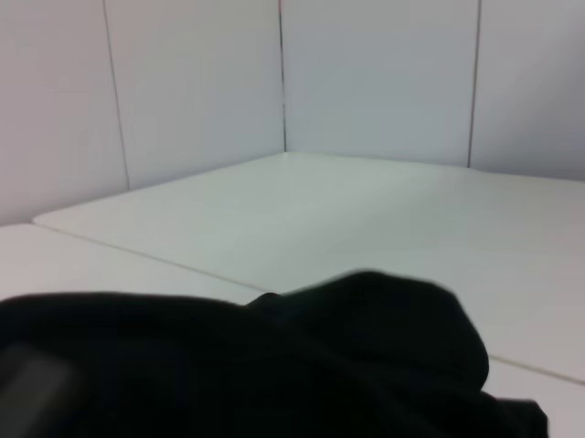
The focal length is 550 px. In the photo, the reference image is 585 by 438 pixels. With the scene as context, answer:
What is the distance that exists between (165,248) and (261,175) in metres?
0.381

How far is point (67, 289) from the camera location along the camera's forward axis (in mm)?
528

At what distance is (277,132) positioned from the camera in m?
1.167

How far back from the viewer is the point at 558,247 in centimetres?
58.8

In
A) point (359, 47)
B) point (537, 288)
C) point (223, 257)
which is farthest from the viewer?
point (359, 47)

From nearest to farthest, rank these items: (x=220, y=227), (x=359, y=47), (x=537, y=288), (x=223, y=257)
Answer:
(x=537, y=288) → (x=223, y=257) → (x=220, y=227) → (x=359, y=47)

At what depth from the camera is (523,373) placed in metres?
0.365

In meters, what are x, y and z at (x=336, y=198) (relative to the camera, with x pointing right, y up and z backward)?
(0.057, 0.033, -0.817)

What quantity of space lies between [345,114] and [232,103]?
0.219m

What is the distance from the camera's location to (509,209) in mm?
728

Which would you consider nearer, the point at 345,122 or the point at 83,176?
the point at 83,176

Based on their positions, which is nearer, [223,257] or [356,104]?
[223,257]

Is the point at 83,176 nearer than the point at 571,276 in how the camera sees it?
No

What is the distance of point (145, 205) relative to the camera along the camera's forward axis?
0.816 m

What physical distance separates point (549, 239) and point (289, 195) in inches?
14.80

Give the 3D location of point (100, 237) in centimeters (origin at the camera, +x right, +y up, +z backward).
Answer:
(-24.1, -2.1, -67.9)

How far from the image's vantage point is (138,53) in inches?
34.55

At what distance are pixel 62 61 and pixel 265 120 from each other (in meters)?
0.437

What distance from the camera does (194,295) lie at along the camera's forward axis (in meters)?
0.506

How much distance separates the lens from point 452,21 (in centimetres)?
91.2

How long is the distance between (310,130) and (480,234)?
1.889ft

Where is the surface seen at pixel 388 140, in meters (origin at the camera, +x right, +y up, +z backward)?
(0.169, 0.151, -1.041)

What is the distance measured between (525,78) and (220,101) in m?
0.521
